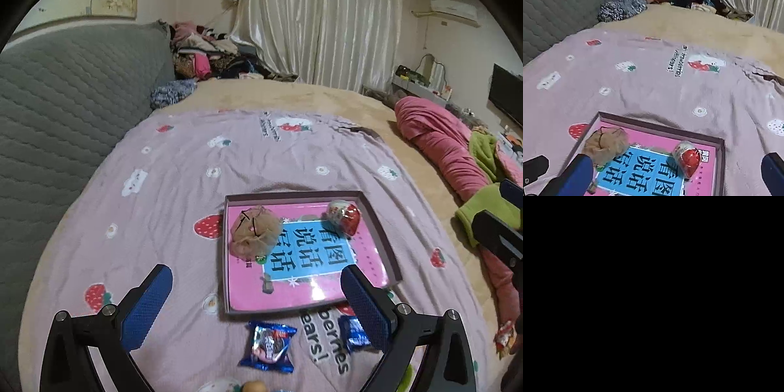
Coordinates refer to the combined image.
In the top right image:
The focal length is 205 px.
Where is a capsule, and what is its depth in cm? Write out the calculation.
Pixel: (688, 158)
Opposite edges: (677, 165), (699, 151)
Size in pixels = √((699 - 677)² + (165 - 151)²) = 26 px
Physical size ≈ 4.8 cm
Depth = focal length × physical size / size in pixels = 205 × 4.8 / 26 = 37.8 cm
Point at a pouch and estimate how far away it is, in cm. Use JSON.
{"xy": [606, 145], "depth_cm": 38.2}
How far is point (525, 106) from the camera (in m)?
0.453
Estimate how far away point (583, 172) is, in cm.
9.7
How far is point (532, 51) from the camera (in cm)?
69.7
